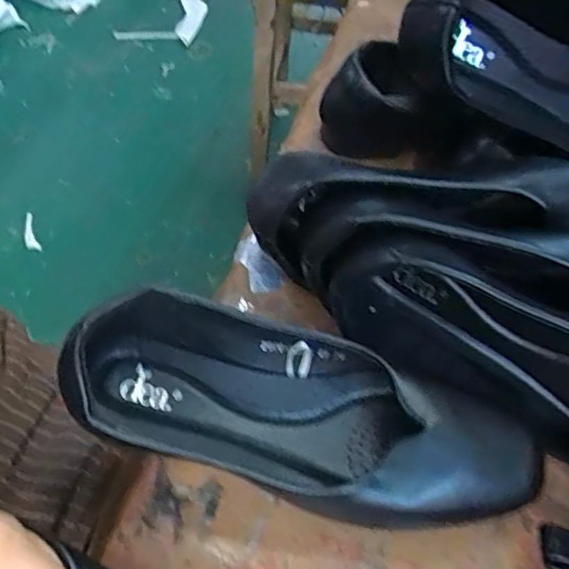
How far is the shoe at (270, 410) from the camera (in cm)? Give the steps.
Opposite edges: (68, 332), (531, 500)
True size across the view ~ 23.7 cm
Size in pixels = sqrt((531 - 68)**2 + (500 - 332)**2) = 493 px
Focal length ~ 550 px
Distance from the camera = focal length * true size / size in pixels = 550 * 23.7 / 493 = 26.4 cm
